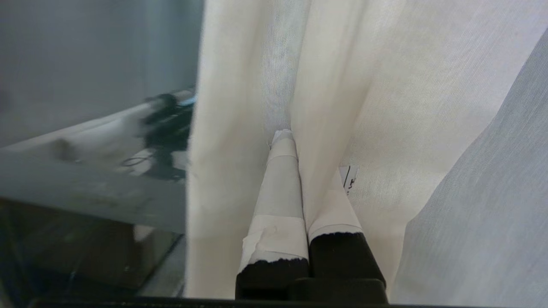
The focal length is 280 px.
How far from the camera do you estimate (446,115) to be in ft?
0.694

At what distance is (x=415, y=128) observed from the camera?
0.715 feet

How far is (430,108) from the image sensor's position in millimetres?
214
